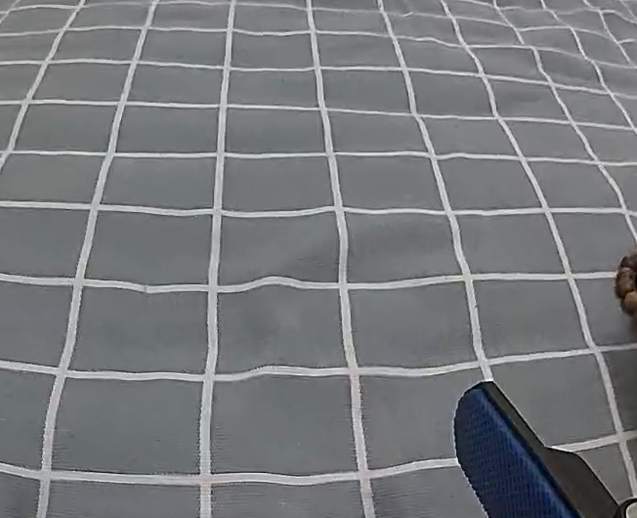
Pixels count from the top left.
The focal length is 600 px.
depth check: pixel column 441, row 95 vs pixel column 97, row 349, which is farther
Pixel column 441, row 95
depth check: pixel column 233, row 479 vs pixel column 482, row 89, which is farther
Pixel column 482, row 89
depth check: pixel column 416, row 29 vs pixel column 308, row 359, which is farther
Pixel column 416, row 29
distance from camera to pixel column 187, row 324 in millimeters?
Approx. 202 mm
